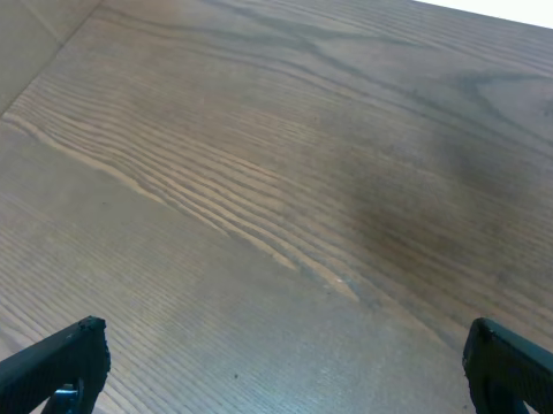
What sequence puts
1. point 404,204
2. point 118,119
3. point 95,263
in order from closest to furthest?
point 404,204, point 95,263, point 118,119

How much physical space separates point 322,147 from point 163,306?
21.9 centimetres

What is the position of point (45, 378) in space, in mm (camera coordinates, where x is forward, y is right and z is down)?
(75, -47, 35)

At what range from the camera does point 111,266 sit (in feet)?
1.235

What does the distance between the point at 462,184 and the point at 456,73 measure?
130 mm

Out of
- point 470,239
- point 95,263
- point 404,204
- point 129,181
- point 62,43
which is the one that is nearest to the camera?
point 470,239

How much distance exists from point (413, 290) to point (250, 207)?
6.60 inches

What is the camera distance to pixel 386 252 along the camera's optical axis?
1.079 ft

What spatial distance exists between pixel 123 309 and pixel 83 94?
0.955 feet

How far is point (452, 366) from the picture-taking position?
28.6 centimetres

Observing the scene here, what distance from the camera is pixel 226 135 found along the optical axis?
0.412 m

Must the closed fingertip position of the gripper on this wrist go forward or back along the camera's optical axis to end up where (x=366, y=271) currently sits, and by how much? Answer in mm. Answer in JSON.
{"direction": "forward", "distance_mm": 231}

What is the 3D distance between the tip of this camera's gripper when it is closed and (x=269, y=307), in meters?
0.242

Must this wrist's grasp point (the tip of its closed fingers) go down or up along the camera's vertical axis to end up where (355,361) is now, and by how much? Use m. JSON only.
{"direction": "down", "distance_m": 0.091}

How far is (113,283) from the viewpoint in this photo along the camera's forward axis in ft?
1.209

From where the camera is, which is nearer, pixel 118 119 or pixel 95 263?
pixel 95 263

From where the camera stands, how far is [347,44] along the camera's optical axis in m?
0.429

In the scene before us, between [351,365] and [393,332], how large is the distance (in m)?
0.043

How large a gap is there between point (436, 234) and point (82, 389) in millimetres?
304

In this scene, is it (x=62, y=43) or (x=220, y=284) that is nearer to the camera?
(x=220, y=284)

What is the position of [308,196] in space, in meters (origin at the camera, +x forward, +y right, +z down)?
(0.365, 0.031, -0.011)

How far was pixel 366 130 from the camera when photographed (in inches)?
15.00

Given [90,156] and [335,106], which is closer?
[335,106]

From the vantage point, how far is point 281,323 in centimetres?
32.3

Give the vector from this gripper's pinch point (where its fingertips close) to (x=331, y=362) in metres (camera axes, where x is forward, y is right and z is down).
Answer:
(0.208, 0.045, 0.093)

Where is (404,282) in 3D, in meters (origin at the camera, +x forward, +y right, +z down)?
(0.316, 0.109, 0.064)

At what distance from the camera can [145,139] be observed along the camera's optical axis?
0.431m
